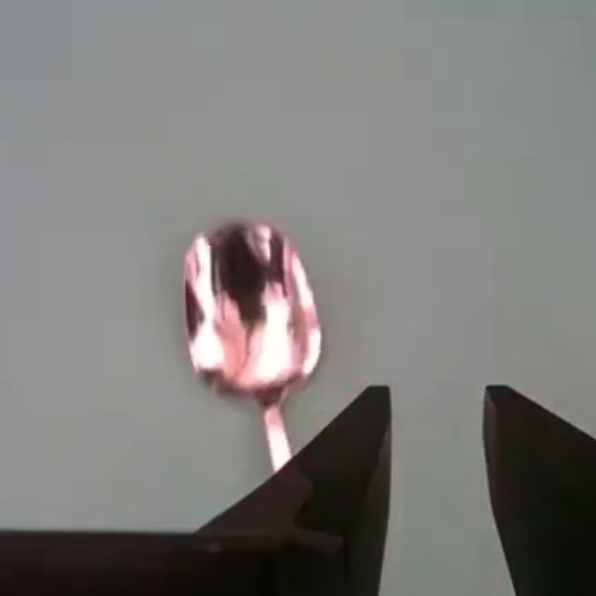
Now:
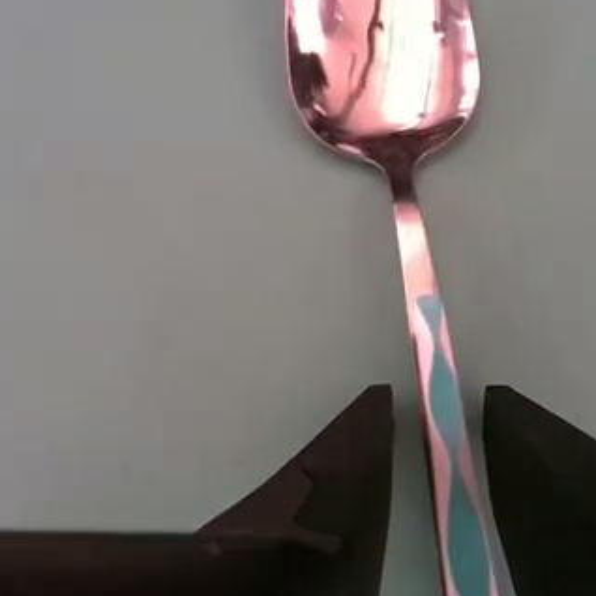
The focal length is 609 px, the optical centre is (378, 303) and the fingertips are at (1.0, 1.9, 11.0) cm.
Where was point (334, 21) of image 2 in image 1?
[220, 296]
